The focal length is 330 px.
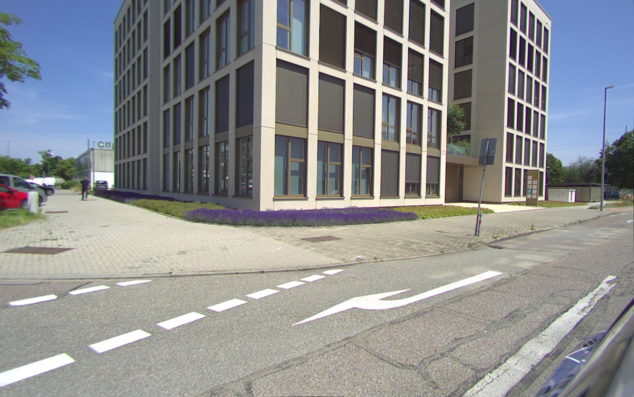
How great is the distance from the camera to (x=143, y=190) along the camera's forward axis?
1297 inches

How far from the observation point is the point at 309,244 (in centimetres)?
899

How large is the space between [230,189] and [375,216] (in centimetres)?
799

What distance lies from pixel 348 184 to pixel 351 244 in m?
10.0

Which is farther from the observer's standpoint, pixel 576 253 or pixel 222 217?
pixel 222 217

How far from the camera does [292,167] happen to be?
17.2m

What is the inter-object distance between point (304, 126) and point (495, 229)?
9.94m

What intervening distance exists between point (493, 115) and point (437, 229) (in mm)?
27190

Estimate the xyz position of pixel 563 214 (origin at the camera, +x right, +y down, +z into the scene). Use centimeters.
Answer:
(1705, 129, 2229)

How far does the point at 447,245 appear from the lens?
33.0ft

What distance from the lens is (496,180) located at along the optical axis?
34272 millimetres

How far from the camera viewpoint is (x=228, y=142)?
17.9m

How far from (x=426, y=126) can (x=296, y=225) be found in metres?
16.1

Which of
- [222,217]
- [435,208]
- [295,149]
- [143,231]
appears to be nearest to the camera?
[143,231]

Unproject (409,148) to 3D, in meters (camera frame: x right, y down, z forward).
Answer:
(6.79, -3.11, 23.01)

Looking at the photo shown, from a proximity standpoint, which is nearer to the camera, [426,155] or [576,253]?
[576,253]

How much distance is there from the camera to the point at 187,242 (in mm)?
8986

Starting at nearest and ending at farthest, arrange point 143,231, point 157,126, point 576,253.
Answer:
point 576,253 → point 143,231 → point 157,126

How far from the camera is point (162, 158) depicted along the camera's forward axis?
27923 mm

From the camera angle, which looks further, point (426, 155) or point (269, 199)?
point (426, 155)

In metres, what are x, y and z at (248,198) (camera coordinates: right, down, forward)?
(-3.18, 0.18, 16.24)

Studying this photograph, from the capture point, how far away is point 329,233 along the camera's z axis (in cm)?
1107

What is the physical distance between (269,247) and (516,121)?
36628mm
